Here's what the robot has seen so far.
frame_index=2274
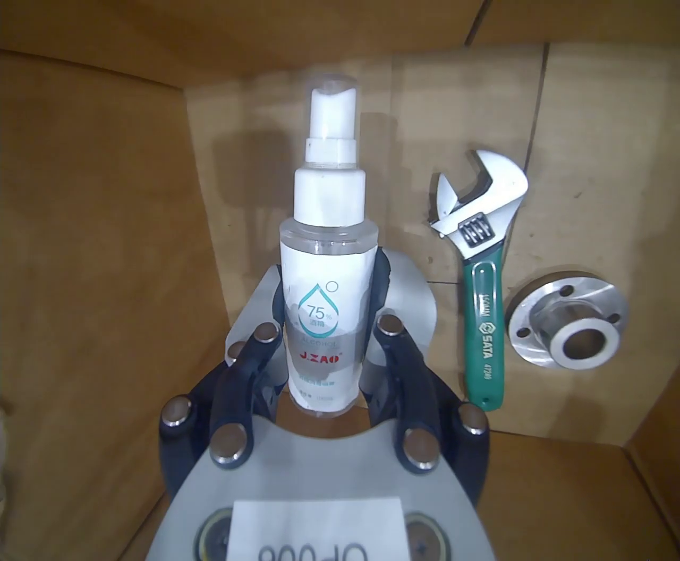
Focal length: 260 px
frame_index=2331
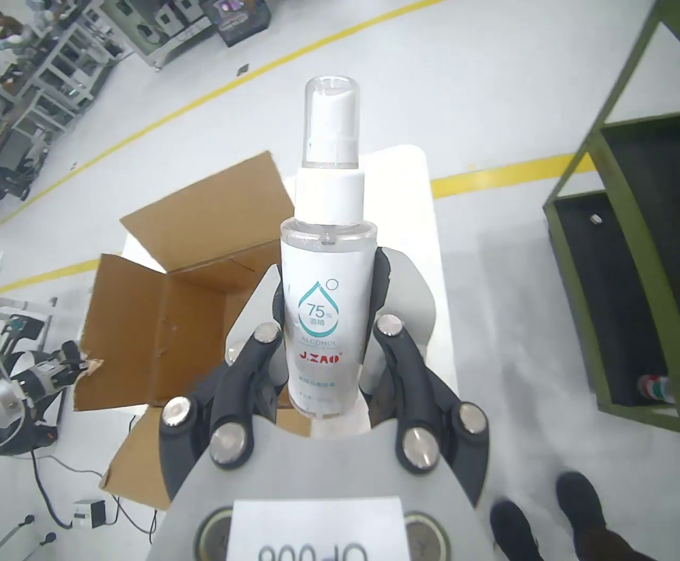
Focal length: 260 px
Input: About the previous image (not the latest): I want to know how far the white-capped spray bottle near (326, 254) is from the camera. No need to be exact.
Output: about 9 cm
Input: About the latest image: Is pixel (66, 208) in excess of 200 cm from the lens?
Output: yes
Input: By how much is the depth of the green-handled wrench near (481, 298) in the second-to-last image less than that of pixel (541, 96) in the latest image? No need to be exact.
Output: 96 cm
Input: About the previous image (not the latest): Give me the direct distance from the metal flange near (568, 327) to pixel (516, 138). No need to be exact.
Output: about 9 cm
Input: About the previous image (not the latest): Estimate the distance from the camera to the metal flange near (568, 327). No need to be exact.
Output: about 11 cm
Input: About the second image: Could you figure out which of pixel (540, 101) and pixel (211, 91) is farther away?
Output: pixel (211, 91)
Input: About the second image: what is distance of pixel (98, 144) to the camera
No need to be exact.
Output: about 281 cm
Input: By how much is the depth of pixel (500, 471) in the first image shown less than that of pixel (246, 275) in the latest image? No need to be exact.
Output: 35 cm
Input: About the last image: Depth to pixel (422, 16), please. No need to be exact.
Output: about 157 cm
